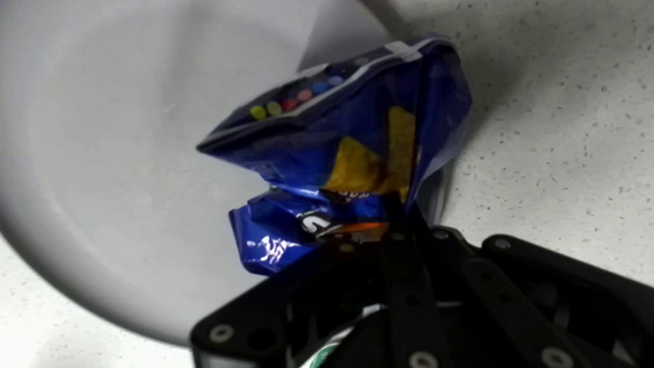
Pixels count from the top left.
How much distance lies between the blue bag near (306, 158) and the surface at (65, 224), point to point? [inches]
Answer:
7.8 inches.
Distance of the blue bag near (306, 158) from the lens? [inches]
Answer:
5.1 inches.
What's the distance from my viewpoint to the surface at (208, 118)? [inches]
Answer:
8.0 inches.
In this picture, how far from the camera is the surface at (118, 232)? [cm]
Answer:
24.1 centimeters.
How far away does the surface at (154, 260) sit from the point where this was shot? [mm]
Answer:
251 millimeters.
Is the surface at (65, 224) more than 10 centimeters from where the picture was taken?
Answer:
Yes.
